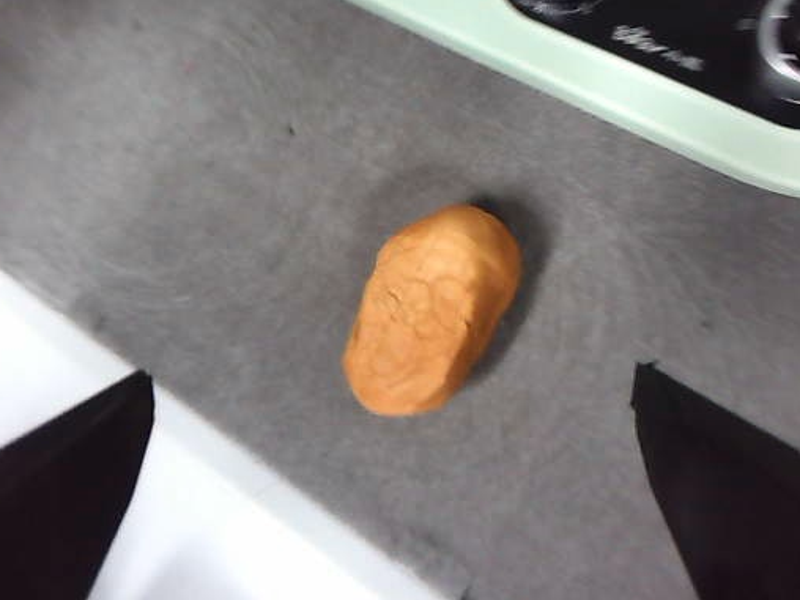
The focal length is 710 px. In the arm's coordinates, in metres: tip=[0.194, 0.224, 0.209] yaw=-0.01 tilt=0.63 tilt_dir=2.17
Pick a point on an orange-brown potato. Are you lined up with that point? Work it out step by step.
Orange-brown potato: at (435, 307)
Where the gripper would land, going straight down: (560, 349)
Gap right in the image ≈ -0.038 m
Gap up in the image ≈ 0.017 m
Image right, in the arm's axes = (cos(yaw), sin(yaw)) = (cos(-0.01), sin(-0.01)) = (1.000, -0.010)
Image up, in the arm's axes = (-sin(yaw), cos(yaw)) = (0.010, 1.000)
Move = gap right × image right + gap up × image up = -0.038 × (1.000, -0.010) + 0.017 × (0.010, 1.000) = (-0.038, 0.017) m
New position = tip + move = (0.194, 0.224) + (-0.038, 0.017) = (0.156, 0.241) m
Distance to move = √((-0.038)² + 0.017²) = 0.042 m
Lined up (within 0.02 m)? 0.042 ≥ 0.02, so no
